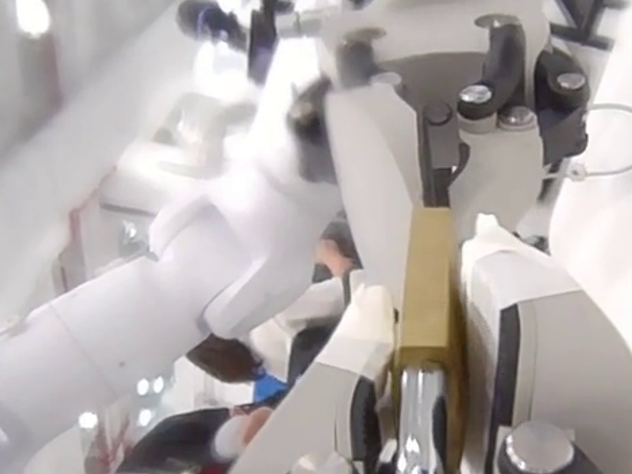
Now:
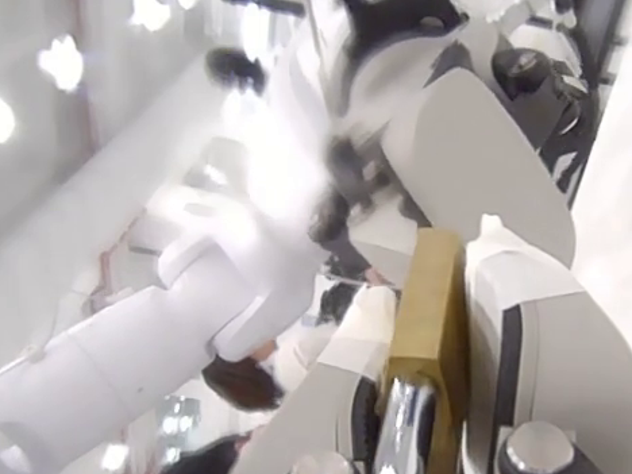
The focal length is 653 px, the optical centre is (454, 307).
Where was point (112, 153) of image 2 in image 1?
[80, 107]
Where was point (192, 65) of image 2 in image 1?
[163, 16]
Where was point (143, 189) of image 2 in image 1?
[114, 145]
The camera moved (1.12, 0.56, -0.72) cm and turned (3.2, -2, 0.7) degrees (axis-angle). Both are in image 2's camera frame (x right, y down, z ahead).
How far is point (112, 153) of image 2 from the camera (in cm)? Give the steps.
Same point in image 1: (80, 107)
Lens distortion: too large to triangulate
Estimated depth ≈ 499.7 cm
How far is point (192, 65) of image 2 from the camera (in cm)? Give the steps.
Same point in image 1: (163, 16)
Lens distortion: small
Without the rotation = (163, 16) rotated by (-3.2, 2, -0.7) degrees = (193, 66)
Disparity in x = 193 − 192 = 1 px, too small to triangulate
Estimated depth ≈ 566.2 cm
